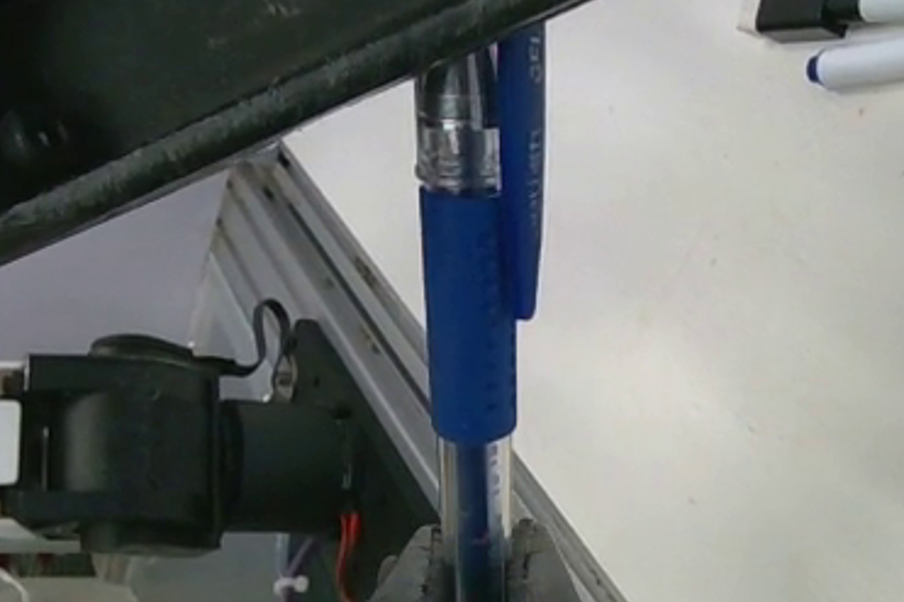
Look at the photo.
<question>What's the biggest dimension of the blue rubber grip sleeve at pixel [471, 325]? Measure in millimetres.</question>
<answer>My estimate is 28 mm.</answer>
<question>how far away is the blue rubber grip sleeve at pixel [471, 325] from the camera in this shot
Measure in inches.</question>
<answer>About 4.1 in from the camera.</answer>
